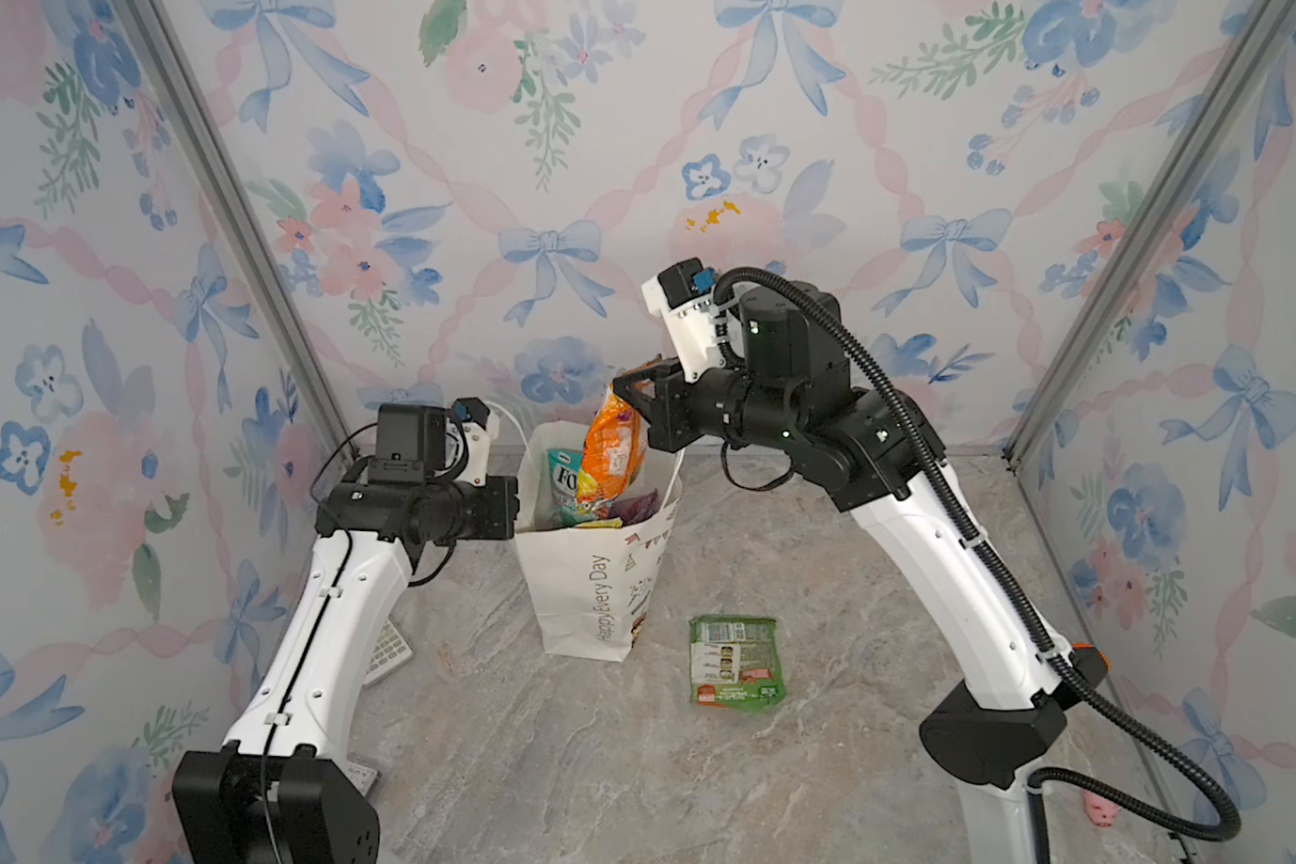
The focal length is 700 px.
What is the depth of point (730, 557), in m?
1.093
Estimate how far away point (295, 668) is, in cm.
46.0
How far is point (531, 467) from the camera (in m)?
0.875
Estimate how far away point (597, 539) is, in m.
0.791
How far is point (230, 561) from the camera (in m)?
0.931
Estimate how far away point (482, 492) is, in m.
0.721
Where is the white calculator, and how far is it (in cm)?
(391, 651), 97.1 cm
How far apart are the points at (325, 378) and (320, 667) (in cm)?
81.4
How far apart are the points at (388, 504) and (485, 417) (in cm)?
21.4
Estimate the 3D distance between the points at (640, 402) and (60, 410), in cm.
52.7
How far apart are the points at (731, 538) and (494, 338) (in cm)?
48.7
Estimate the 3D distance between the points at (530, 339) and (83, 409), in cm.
58.1
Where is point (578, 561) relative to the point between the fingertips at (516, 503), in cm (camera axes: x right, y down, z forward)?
7.4, 6.8, -1.2
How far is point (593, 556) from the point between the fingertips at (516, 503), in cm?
11.1
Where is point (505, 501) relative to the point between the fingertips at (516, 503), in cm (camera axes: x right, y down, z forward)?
0.8, 0.1, -11.1
